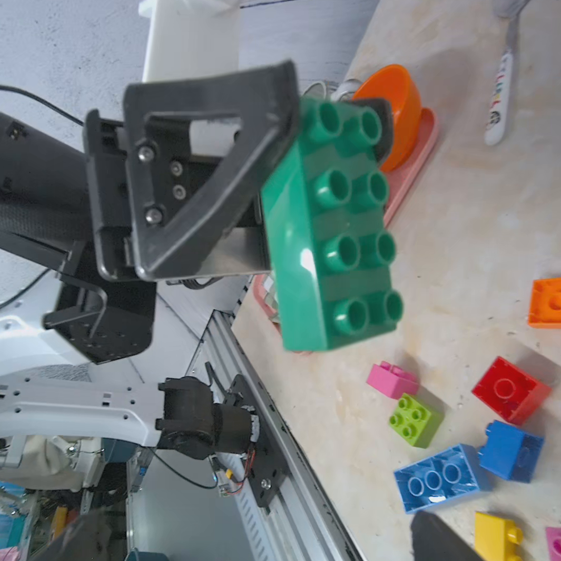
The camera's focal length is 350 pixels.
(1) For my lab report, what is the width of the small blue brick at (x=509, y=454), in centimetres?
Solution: approx. 3.5 centimetres
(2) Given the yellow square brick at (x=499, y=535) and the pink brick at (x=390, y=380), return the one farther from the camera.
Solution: the pink brick
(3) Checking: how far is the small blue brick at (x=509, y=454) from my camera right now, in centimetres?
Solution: approx. 22.7 centimetres
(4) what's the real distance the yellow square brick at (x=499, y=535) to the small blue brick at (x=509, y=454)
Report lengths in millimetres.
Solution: approx. 52 millimetres
